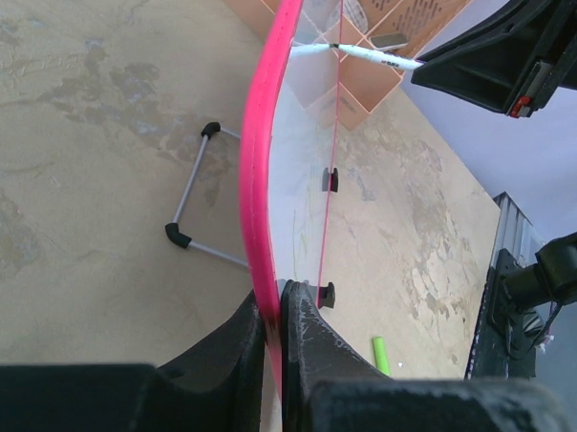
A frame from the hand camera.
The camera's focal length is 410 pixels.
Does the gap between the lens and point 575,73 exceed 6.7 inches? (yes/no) yes
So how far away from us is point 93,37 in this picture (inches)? 16.1 inches
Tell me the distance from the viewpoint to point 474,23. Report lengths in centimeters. 74.8 centimeters
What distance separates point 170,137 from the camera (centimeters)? 40.7 centimeters
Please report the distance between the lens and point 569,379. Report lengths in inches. 25.7 inches
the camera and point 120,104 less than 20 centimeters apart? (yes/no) no
